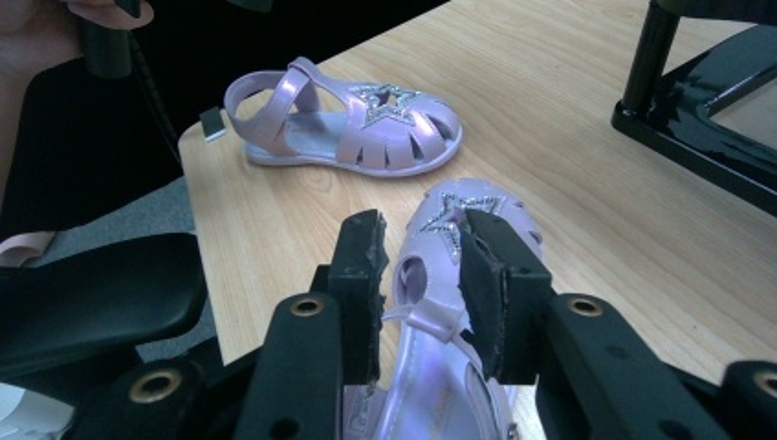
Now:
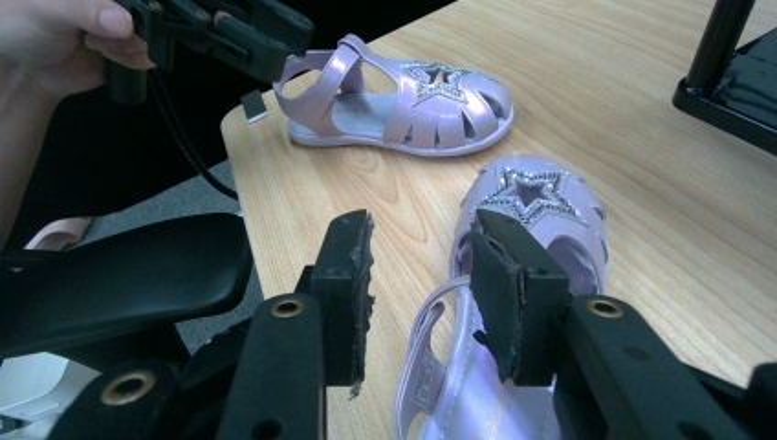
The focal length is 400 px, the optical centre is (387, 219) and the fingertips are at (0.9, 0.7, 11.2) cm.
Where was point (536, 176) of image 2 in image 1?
[473, 202]
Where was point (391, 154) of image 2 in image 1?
[345, 174]
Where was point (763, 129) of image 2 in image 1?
[687, 150]
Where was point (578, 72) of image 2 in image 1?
[526, 91]
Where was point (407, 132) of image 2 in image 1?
[359, 153]
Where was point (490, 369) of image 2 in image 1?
[428, 393]
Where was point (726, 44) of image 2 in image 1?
[653, 71]
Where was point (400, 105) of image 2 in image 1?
[350, 127]
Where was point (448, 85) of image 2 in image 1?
[396, 107]
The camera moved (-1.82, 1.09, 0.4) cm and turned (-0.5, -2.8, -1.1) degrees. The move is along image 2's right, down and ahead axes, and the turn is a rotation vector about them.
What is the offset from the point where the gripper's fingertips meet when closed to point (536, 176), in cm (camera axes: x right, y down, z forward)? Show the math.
Match in image 1: (473, 202)
Lens distortion: small
With the camera's turn undone = (473, 202) rotated by (0.5, 2.8, 1.1) degrees = (494, 200)
Disparity in x = 494 - 536 = -42 px
Pixels from centre = 494 - 387 = 107 px
Depth = (focal length · move right - pixels from centre · move ahead) / disparity = (400 · (-1.82) - 107 · 0.4) / (-42) = (-728 - 42.8) / (-42) = -770.8 / (-42) = 18.4 cm
Right of the camera = (x - centre x) · depth / focal length = (536 - 387) · 18.4 / 400 = 6.9 cm
Down from the camera = (y - centre y) · depth / focal length = (176 - 219) · 18.4 / 400 = -2.0 cm
Offset = (right, down, depth) - fingertips = (6.9, -2.0, 18.4) - (0.9, 0.7, 11.2) = (6.0, -2.7, 7.2) cm
Between the fingers? no
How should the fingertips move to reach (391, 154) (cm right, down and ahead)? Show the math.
Match in image 1: (345, 174)
Lens distortion: small
With the camera's turn undone = (345, 174) rotated by (0.5, 2.8, 1.1) degrees = (366, 170)
Disparity in x = 366 - 391 = -25 px
Pixels from centre = 366 - 387 = -21 px
Depth = (focal length · move right - pixels from centre · move ahead) / disparity = (400 · (-1.82) - (-21) · 0.4) / (-25) = (-728 - (-8.4)) / (-25) = -719.6 / (-25) = 28.8 cm
Right of the camera = (x - centre x) · depth / focal length = (391 - 387) · 28.8 / 400 = 0.3 cm
Down from the camera = (y - centre y) · depth / focal length = (154 - 219) · 28.8 / 400 = -4.7 cm
Offset = (right, down, depth) - fingertips = (0.3, -4.7, 28.8) - (0.9, 0.7, 11.2) = (-0.6, -5.4, 17.6) cm
Between the fingers? no
